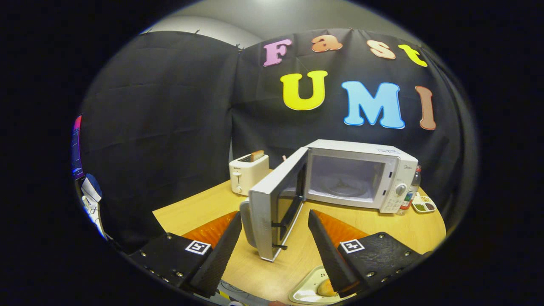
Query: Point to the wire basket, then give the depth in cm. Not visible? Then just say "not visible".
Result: not visible
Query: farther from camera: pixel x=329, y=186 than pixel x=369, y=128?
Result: No
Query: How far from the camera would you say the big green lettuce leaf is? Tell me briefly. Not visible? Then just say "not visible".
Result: not visible
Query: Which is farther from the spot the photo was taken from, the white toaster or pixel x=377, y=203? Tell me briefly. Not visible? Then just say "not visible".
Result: Looks like the white toaster.
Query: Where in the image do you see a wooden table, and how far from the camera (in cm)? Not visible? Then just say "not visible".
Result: x=382, y=223, 30.7cm
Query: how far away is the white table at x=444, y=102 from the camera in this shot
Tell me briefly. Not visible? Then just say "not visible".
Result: not visible
